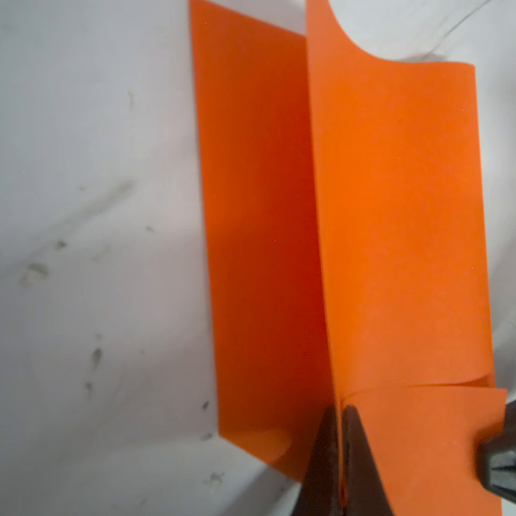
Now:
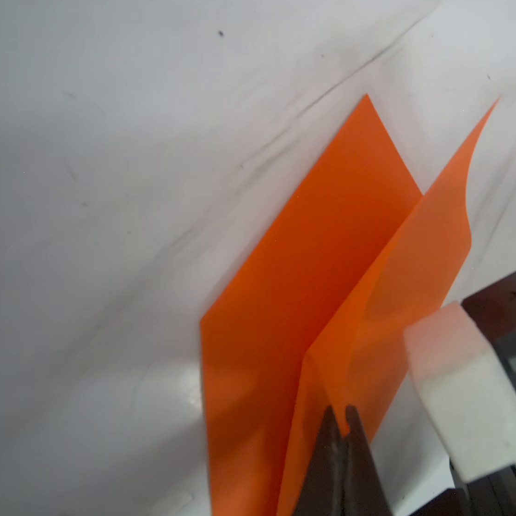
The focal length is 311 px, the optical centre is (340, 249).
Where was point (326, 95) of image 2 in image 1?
[463, 22]
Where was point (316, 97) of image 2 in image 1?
[457, 22]
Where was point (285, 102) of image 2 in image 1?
[437, 22]
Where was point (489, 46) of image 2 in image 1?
out of view
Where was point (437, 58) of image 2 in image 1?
out of view
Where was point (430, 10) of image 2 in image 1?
out of view
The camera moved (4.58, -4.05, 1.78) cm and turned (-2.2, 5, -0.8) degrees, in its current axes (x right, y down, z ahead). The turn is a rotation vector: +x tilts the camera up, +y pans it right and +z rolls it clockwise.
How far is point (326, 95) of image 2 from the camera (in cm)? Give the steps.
Same point in image 1: (463, 22)
Lens distortion: small, but non-square pixels can throw off triangulation
Estimated depth ≈ 11.0 cm
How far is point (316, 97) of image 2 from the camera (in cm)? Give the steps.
Same point in image 1: (457, 22)
Lens distortion: small, but non-square pixels can throw off triangulation
Estimated depth ≈ 10.8 cm
